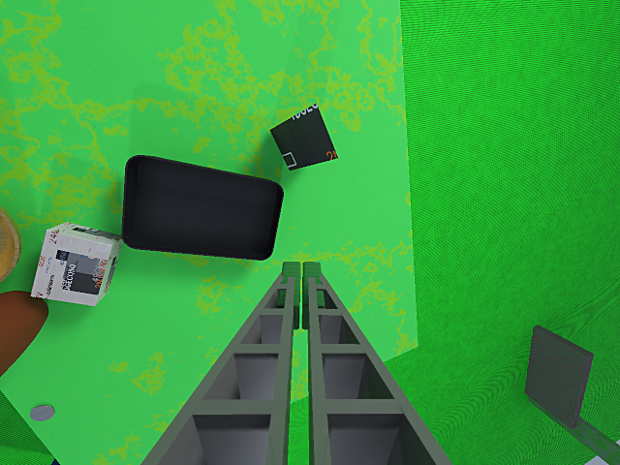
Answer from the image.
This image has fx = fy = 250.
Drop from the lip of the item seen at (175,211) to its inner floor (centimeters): 3
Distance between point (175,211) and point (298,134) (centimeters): 16
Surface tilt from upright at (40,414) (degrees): 90
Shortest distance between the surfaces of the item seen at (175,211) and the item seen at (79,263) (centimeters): 1
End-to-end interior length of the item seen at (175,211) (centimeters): 15
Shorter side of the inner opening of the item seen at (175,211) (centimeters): 9
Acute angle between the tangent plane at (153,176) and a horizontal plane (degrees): 0
